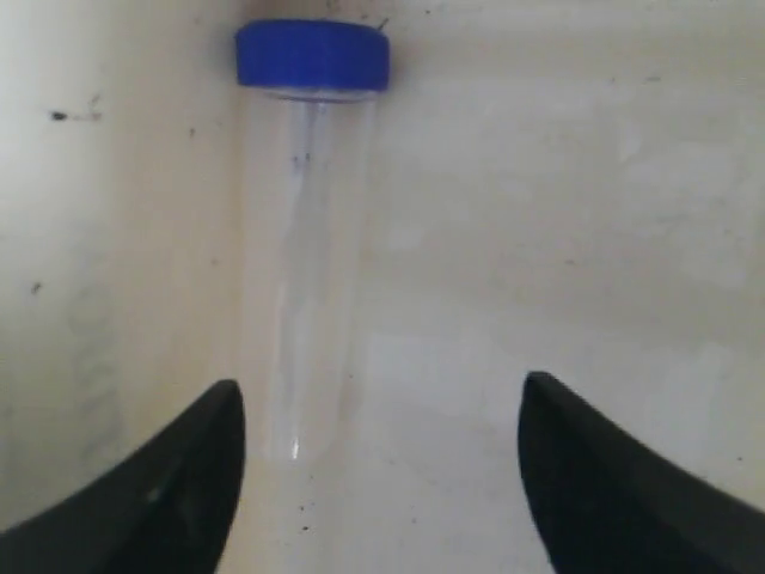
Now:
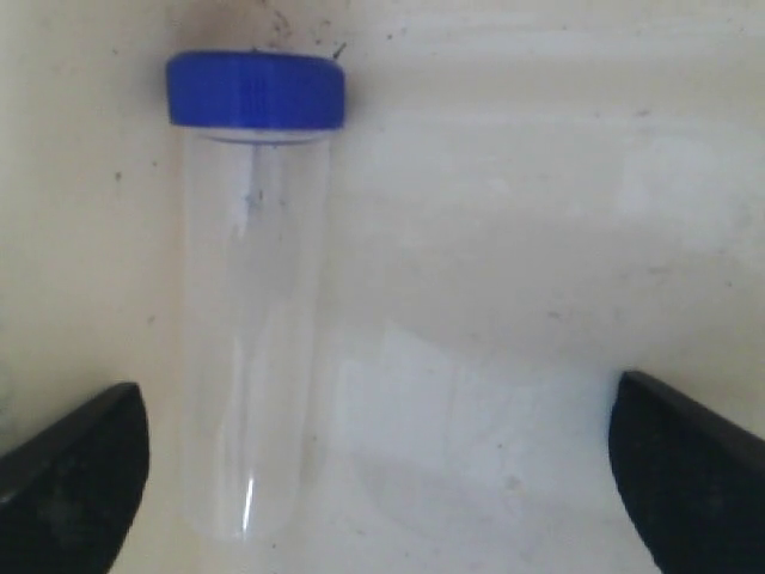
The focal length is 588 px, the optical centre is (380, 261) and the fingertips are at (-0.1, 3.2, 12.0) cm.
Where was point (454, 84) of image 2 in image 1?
[484, 54]
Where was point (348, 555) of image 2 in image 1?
[379, 483]
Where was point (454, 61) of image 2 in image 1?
[485, 33]
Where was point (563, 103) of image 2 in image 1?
[580, 71]
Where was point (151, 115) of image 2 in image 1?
[222, 78]
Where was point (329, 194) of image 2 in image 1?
[371, 153]
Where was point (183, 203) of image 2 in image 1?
[244, 159]
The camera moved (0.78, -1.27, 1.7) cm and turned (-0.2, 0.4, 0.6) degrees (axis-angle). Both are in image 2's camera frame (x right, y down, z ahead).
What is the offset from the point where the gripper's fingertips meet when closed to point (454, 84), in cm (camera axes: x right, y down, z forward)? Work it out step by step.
Match in image 1: (484, 54)
Lens distortion: small
With the camera's turn undone = (484, 54) rotated by (0.2, -0.4, -0.6) degrees = (478, 51)
Shift in y = 51 − 84 = -33 px
Pixels from centre = 51 − 261 = -210 px
Depth = (focal length × move down − pixels from centre × move ahead) / shift = (588 × (-1.27) − (-210) × 1.7) / (-33) = (-746.76 − (-357)) / (-33) = -389.76 / (-33) = 11.8 cm
Right of the camera = (x − centre x) × depth / focal length = (454 − 380) × 11.8 / 588 = 1.5 cm
Down from the camera = (y − centre y) × depth / focal length = (84 − 261) × 11.8 / 588 = -3.6 cm
From the fingertips = (right, down, depth) − fingertips = (1.5, -3.6, 11.8) − (-0.1, 3.2, 12.0) = (1.6, -6.8, -0.2) cm
Between the fingers? no
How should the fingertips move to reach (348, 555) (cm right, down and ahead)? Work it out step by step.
Match in image 1: (379, 483)
Lens distortion: small
With the camera's turn undone = (379, 483) rotated by (0.2, -0.4, -0.6) degrees = (377, 481)
Shift in y = 481 − 555 = -74 px
Pixels from centre = 481 − 261 = 220 px
Depth = (focal length × move down − pixels from centre × move ahead) / shift = (588 × (-1.27) − 220 × 1.7) / (-74) = (-746.76 − 374) / (-74) = -1120.76 / (-74) = 15.1 cm
Right of the camera = (x − centre x) × depth / focal length = (348 − 380) × 15.1 / 588 = -0.8 cm
Down from the camera = (y − centre y) × depth / focal length = (555 − 261) × 15.1 / 588 = 7.5 cm
From the fingertips = (right, down, depth) − fingertips = (-0.8, 7.5, 15.1) − (-0.1, 3.2, 12.0) = (-0.7, 4.3, 3.1) cm
Between the fingers? no
